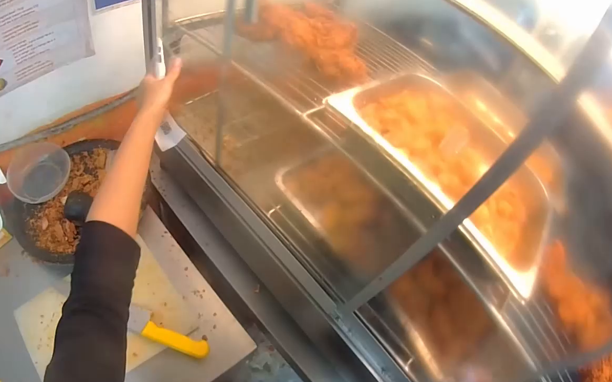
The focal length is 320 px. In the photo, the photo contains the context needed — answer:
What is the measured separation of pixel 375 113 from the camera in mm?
428

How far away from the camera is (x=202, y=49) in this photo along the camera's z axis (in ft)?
1.801

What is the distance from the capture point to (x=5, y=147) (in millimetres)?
533

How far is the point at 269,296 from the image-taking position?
63.3 centimetres

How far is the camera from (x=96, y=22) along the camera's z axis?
546 millimetres

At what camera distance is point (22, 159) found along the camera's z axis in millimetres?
586

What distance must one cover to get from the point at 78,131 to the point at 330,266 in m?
0.712

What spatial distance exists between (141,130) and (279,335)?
465 millimetres

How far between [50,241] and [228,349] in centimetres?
46.1

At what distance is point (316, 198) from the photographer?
1.890 feet

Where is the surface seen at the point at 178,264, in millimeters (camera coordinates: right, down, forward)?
(-272, 154, 639)

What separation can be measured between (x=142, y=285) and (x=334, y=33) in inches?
24.49

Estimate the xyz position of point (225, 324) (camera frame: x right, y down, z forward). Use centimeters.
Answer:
(-15.6, 26.4, 58.6)

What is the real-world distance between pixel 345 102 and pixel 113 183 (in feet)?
0.938

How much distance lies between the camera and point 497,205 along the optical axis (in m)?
0.441

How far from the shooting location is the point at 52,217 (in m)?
0.572

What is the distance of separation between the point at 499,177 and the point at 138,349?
0.612 m

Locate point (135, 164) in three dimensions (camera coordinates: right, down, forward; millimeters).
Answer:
(-208, -40, 362)
